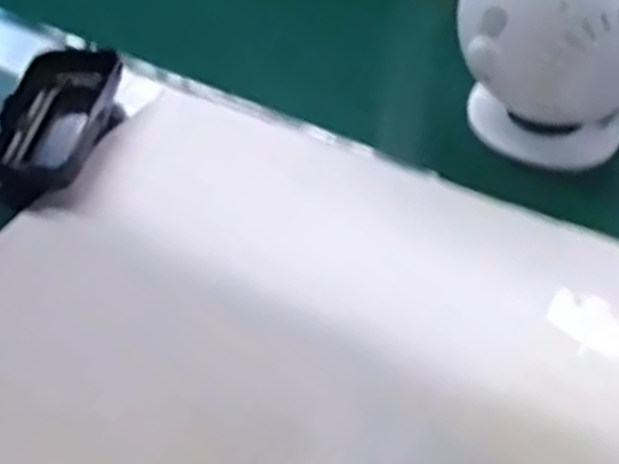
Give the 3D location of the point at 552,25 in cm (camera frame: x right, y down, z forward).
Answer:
(12.2, -10.3, 45.6)

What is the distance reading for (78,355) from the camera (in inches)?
18.15

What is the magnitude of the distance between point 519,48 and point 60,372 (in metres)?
0.275

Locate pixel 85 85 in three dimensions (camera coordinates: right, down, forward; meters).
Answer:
(-0.129, -0.087, 0.556)

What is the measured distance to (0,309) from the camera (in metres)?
0.452

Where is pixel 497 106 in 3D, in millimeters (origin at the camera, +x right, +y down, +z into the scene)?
(113, -76, 552)

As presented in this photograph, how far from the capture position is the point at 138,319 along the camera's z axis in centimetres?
47.1

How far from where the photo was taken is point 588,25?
453mm

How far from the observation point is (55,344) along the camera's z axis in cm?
45.7

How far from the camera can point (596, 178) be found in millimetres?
828

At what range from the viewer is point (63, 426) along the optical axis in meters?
0.463

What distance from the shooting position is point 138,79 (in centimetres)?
57.1

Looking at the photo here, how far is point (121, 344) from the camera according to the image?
1.542 feet
